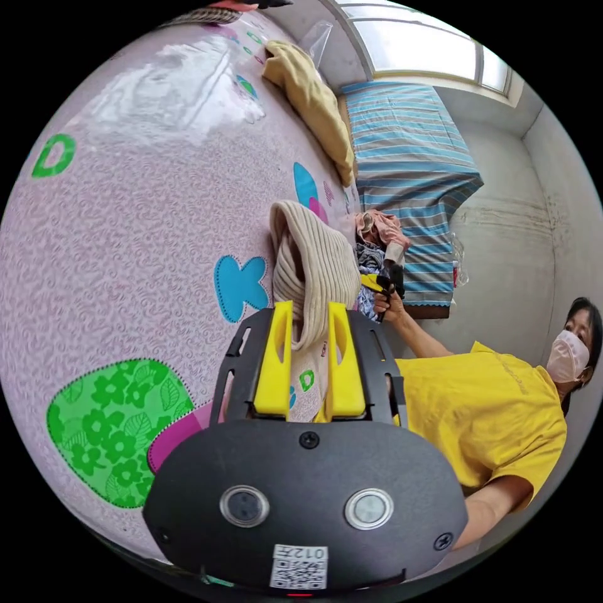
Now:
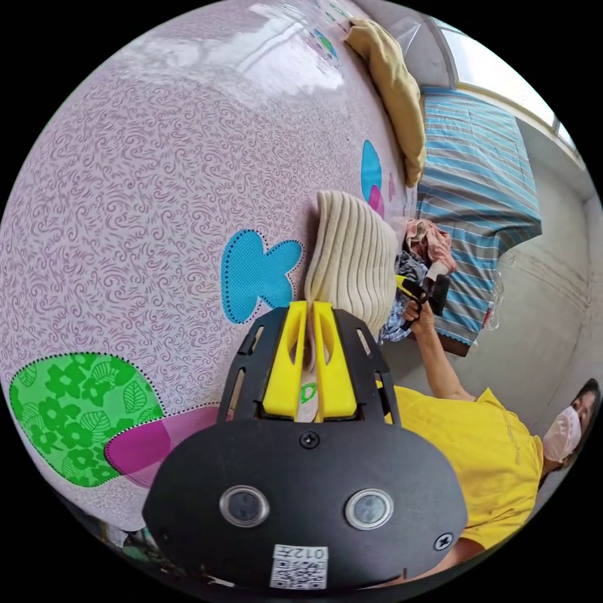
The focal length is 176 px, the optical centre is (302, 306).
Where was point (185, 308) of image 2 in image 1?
[197, 315]
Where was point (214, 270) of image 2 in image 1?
[210, 286]
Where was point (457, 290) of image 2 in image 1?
[419, 262]
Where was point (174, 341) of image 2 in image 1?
[193, 341]
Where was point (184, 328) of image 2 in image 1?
[198, 331]
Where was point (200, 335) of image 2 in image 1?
[210, 334]
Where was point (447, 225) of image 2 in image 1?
[392, 208]
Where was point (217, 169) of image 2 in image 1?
[198, 219]
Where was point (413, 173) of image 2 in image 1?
[346, 173]
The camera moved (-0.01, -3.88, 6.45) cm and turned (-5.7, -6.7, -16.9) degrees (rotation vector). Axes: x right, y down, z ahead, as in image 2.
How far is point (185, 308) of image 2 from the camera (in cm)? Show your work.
In image 1: (197, 315)
Lens distortion: too large to triangulate
Depth ≈ 11.5 cm
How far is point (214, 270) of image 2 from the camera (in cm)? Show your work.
In image 1: (210, 286)
Lens distortion: too large to triangulate
Depth ≈ 12.6 cm
